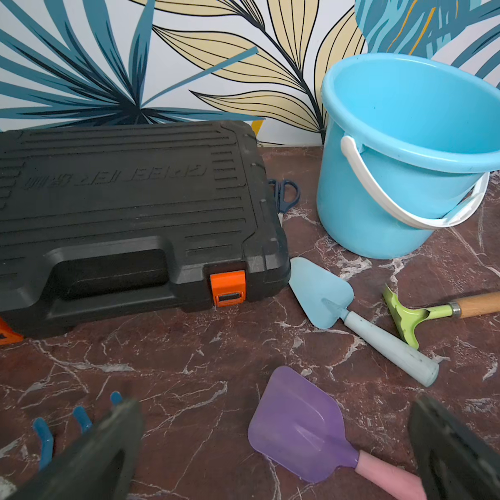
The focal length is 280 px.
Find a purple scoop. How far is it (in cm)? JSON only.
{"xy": [296, 429], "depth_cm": 26.7}
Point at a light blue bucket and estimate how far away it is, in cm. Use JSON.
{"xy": [424, 127], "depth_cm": 39.7}
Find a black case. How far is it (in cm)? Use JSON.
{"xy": [88, 224], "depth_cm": 29.8}
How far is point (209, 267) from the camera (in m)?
0.28
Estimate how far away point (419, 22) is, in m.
0.46
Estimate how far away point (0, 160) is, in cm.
34.4
